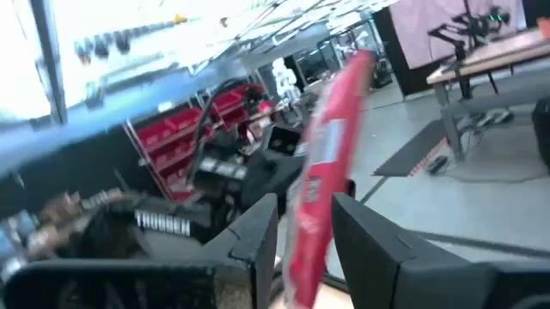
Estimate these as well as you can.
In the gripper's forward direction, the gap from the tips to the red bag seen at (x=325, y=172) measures 6.0 centimeters.
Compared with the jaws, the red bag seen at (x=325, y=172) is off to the right.
